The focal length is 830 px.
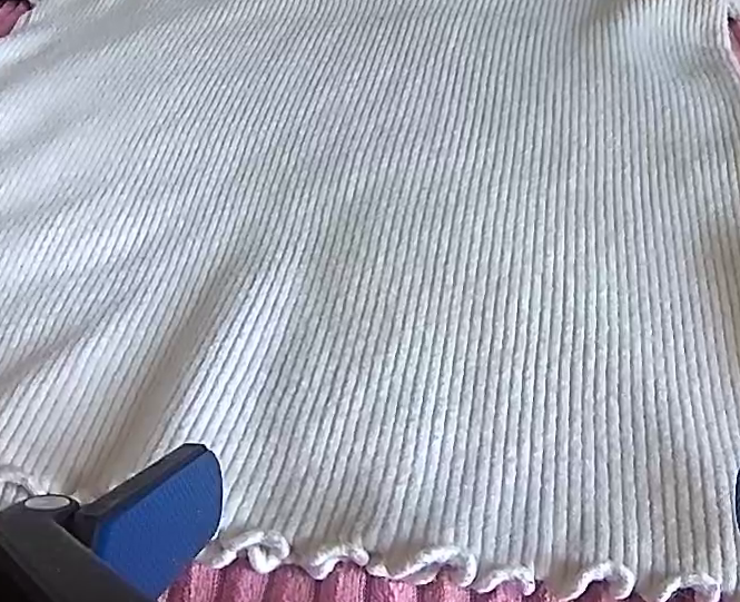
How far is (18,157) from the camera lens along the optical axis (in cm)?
34.8

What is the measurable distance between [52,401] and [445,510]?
0.13m

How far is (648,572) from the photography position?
191mm

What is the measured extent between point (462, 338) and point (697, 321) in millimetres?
74

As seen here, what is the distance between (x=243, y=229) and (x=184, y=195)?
3.7 centimetres

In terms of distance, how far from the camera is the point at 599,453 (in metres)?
0.22

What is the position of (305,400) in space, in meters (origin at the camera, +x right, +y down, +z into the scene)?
(-0.019, 0.029, 0.245)

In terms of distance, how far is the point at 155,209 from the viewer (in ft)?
1.05

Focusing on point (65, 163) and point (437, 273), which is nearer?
point (437, 273)

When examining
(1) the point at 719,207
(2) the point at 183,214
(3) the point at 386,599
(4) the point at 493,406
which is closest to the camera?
(3) the point at 386,599

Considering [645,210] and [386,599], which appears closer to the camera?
[386,599]

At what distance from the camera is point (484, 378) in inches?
9.57

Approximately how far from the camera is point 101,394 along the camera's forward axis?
10.06 inches

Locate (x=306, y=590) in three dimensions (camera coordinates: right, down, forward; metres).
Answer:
(-0.017, 0.074, 0.204)

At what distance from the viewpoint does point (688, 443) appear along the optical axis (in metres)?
0.21

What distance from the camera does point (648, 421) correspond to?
0.22 metres

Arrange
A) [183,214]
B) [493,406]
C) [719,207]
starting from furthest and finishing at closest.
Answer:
[183,214]
[719,207]
[493,406]

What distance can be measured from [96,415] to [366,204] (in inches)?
4.85

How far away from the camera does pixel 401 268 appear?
0.914 feet

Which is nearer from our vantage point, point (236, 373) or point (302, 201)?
point (236, 373)

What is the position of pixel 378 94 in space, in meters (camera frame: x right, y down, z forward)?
(0.003, -0.089, 0.354)

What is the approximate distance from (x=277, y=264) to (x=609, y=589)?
0.517 ft

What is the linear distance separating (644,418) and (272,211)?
158 millimetres
